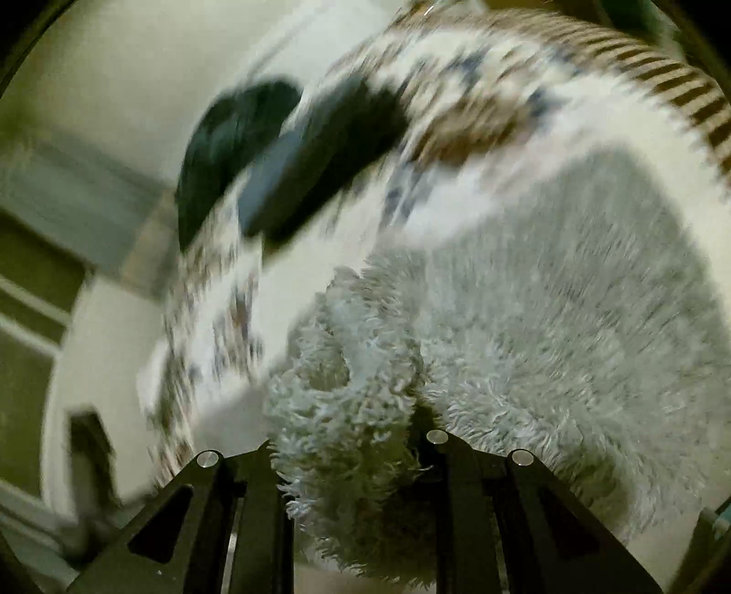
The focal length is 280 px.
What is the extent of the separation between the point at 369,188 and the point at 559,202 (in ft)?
0.818

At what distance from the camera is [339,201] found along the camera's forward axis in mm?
393

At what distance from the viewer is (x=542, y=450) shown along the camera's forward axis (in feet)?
0.442

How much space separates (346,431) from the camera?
0.250ft

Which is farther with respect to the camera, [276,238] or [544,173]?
[276,238]

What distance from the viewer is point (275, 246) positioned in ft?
1.598

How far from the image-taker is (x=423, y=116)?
0.337 meters

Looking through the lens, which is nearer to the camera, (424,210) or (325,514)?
(325,514)

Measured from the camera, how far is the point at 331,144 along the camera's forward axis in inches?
14.04

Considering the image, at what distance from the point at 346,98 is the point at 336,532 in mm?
444

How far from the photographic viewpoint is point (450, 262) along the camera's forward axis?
0.234 m

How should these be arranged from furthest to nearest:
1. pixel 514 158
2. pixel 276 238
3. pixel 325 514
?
1. pixel 276 238
2. pixel 514 158
3. pixel 325 514

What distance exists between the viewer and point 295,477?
6.8cm

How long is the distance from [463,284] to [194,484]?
21.7 centimetres

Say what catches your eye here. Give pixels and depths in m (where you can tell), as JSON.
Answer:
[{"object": "grey pants", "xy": [347, 389]}, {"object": "brown checked blanket", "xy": [676, 78]}, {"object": "garment", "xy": [571, 297], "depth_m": 0.156}]

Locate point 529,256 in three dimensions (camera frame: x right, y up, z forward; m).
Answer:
(0.127, 0.043, 0.187)

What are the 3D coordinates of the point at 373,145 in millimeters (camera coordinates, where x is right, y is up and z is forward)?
(13, 253, 374)

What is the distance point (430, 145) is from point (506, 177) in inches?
5.06
